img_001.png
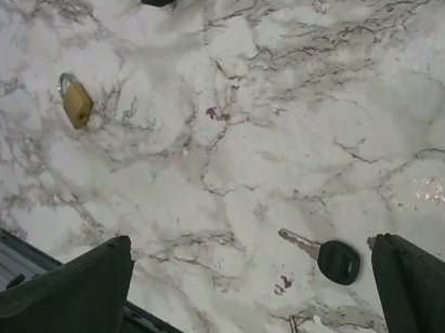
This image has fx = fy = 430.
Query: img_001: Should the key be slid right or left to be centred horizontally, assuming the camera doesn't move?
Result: Left.
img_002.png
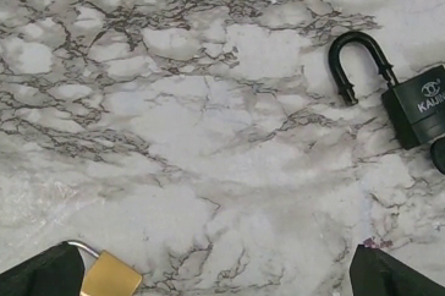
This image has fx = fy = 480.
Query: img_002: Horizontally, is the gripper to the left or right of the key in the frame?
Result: Left.
